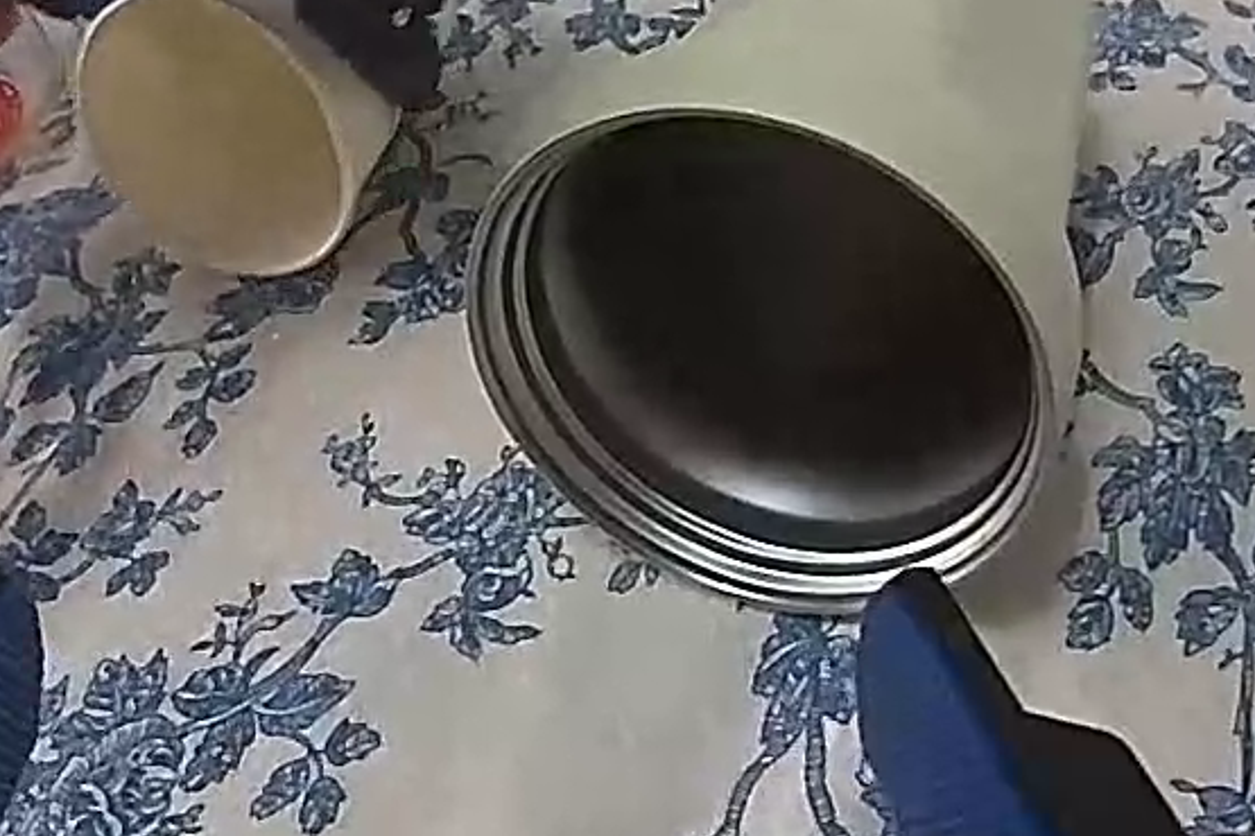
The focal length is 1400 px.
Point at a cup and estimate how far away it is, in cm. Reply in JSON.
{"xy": [234, 132], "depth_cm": 29.8}
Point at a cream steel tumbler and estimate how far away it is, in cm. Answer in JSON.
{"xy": [821, 301], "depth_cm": 22.7}
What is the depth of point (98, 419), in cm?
29.2
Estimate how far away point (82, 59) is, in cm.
28.7
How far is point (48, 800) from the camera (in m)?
0.215
